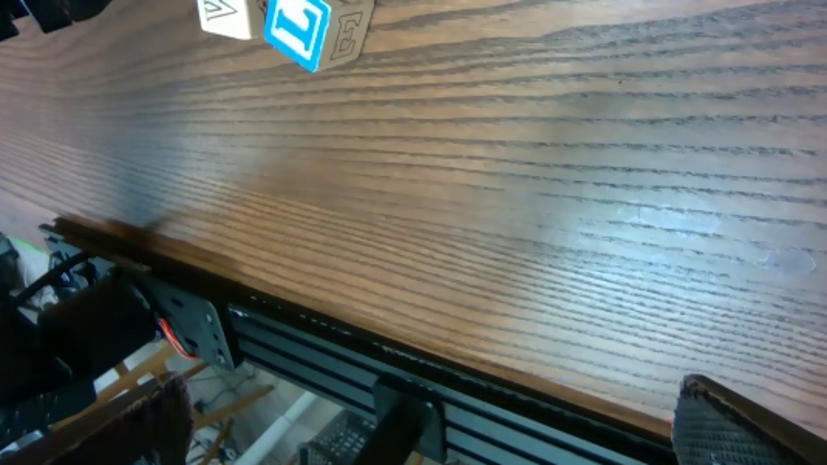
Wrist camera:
On the wrist cam picture, the blue-faced block at x=299, y=22 is away from where the fingers aim, vertically, by two inches up.
With the gripper as reference, the blue-faced block at x=299, y=22 sits to the left.
Counting only the direction the gripper points, the blue-faced block at x=299, y=22 is ahead of the jaw tips by six inches.
